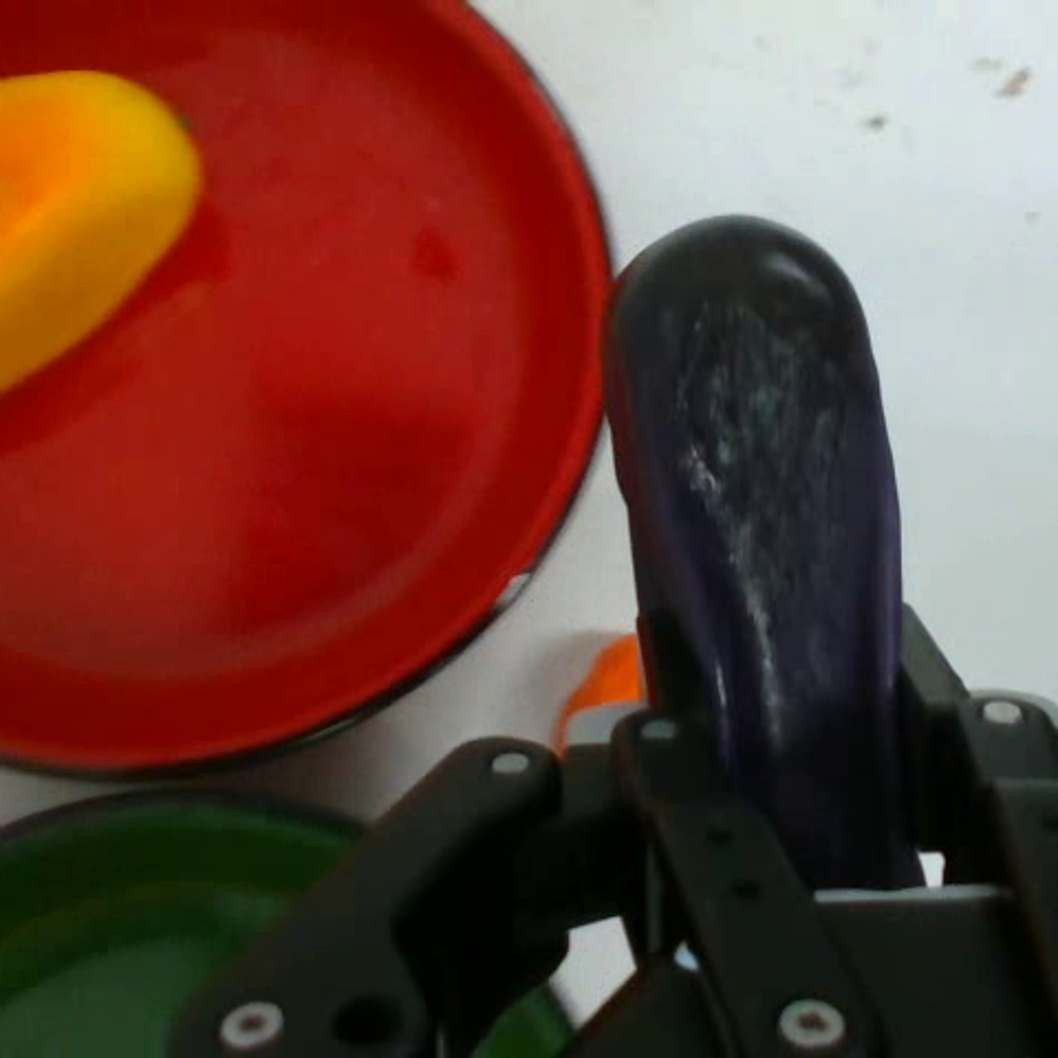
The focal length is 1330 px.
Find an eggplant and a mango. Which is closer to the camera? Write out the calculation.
Eggplant: at (765, 552), depth ~ 16.9 cm
Mango: at (5, 234), depth ~ 34.0 cm
Compare the depths: 16.9 < 34.0
Closer: eggplant
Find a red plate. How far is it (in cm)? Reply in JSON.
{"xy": [300, 483], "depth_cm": 36.9}
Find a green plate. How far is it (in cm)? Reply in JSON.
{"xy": [38, 948], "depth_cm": 33.5}
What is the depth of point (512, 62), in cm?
36.5
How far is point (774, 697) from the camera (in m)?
0.17
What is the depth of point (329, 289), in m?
0.38
